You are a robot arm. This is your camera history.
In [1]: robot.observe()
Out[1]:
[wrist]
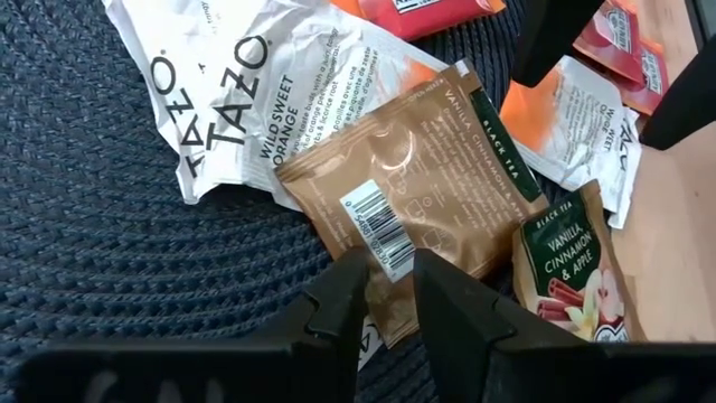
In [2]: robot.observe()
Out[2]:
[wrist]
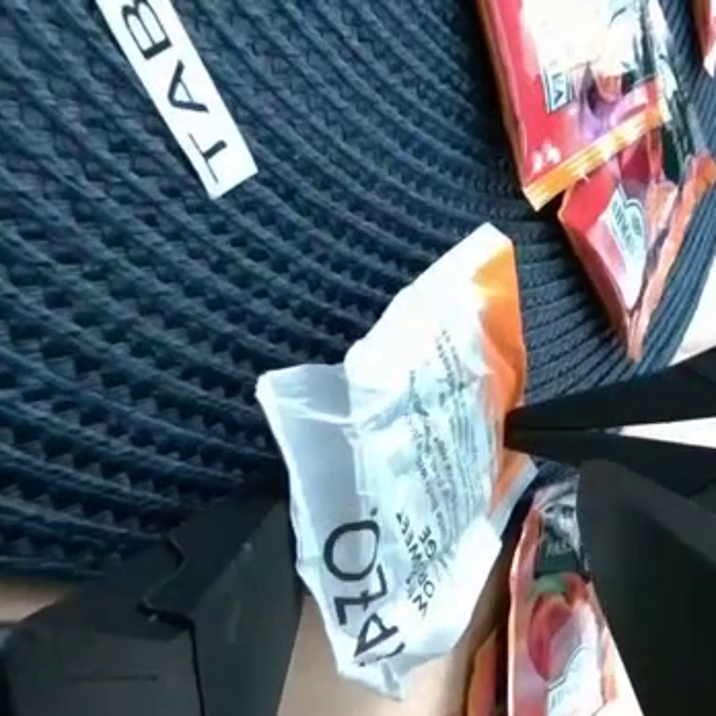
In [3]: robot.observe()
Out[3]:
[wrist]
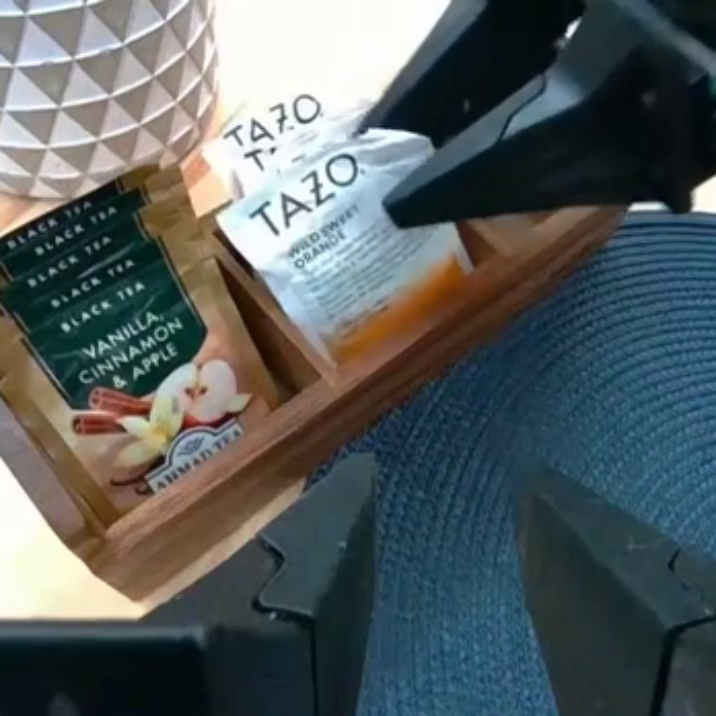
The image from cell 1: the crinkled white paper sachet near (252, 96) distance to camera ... 8.9 cm
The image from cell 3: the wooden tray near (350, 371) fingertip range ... 10.9 cm
